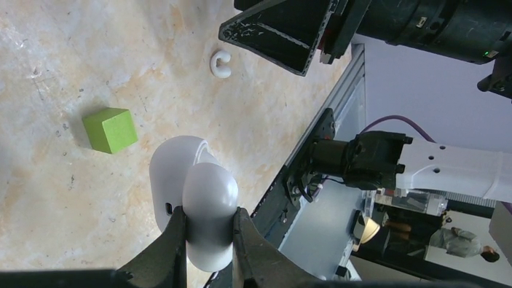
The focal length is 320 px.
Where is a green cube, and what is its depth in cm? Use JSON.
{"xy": [108, 125], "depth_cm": 21.9}
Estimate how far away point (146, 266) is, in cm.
8.2
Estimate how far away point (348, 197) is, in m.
0.836
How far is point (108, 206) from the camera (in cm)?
26.2
